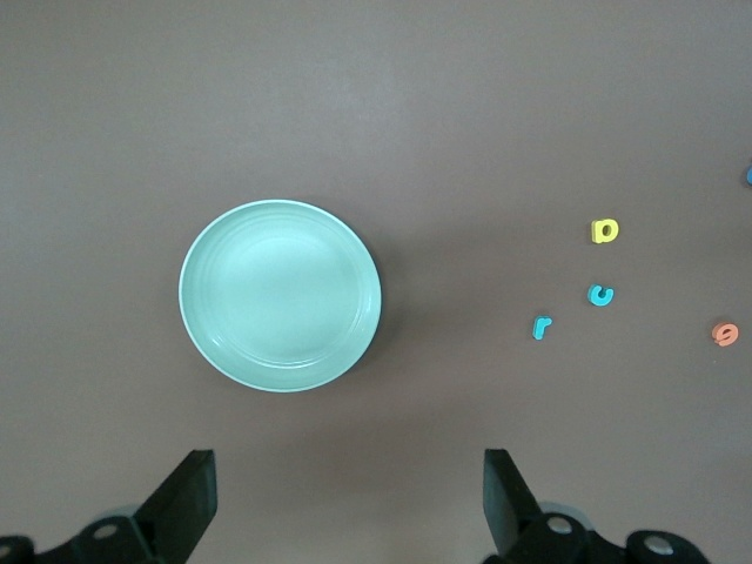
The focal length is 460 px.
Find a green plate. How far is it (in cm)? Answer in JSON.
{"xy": [280, 290], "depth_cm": 46.7}
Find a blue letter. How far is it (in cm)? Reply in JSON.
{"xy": [599, 294], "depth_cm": 49.3}
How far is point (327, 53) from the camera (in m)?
0.420
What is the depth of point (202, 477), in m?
0.139
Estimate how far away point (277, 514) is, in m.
0.536
